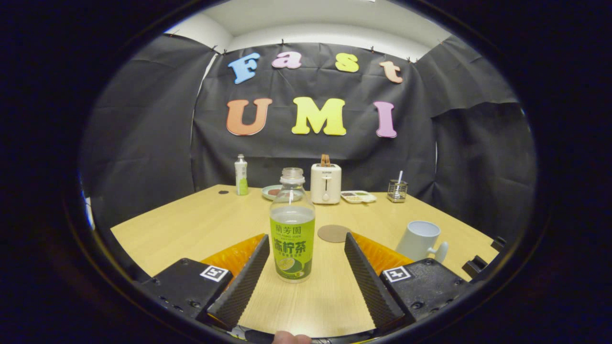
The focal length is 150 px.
- the juice bottle at pixel [292, 208] width (real): 2 in
- closer to camera (the round brown coaster vs the white cup): the white cup
